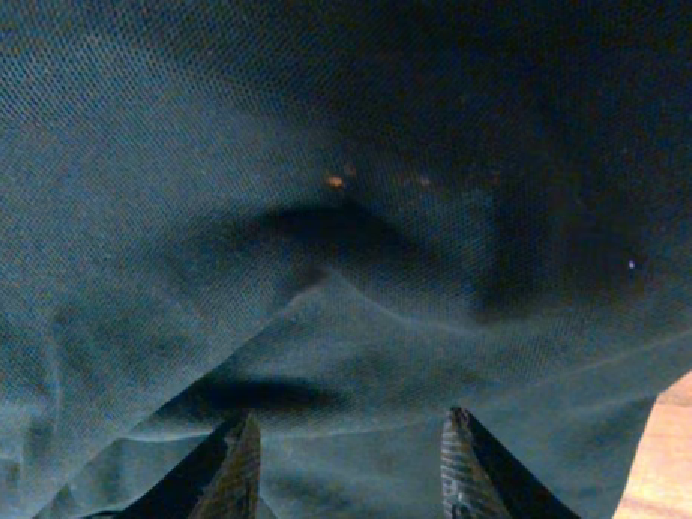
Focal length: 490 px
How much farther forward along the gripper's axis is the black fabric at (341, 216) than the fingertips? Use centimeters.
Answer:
4.0 cm
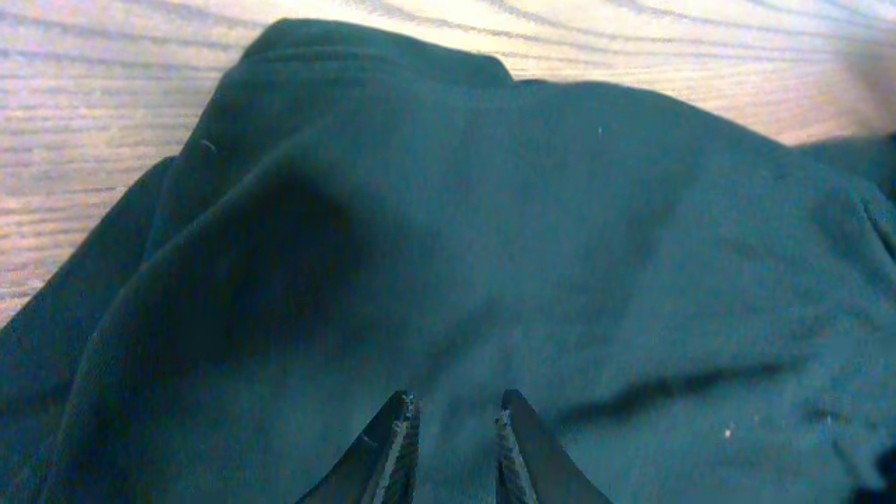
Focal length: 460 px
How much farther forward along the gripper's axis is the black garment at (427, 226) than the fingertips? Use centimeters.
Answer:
11.5 cm
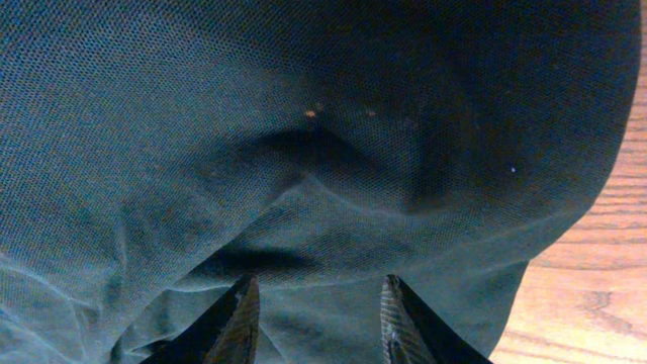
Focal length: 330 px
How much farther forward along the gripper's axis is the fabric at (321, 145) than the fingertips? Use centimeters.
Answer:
4.1 cm
